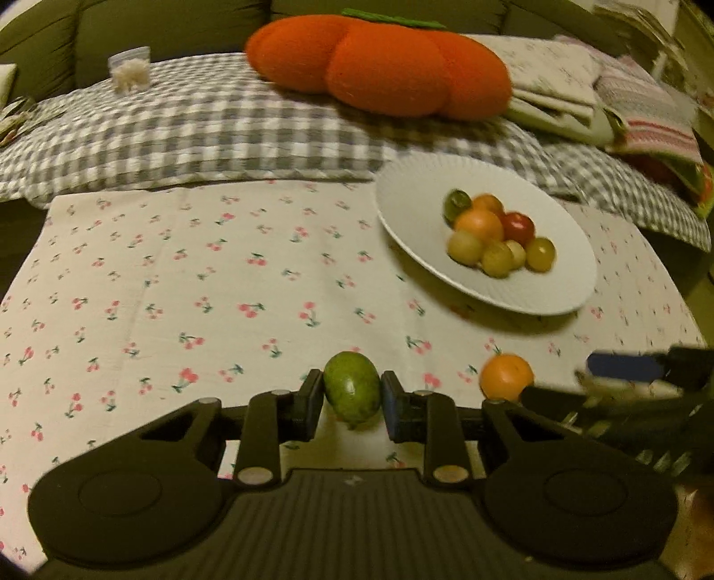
Measured point to point, the orange pumpkin cushion seen at (385, 69) and the white ribbed plate seen at (413, 186) are 0.12 m apart.
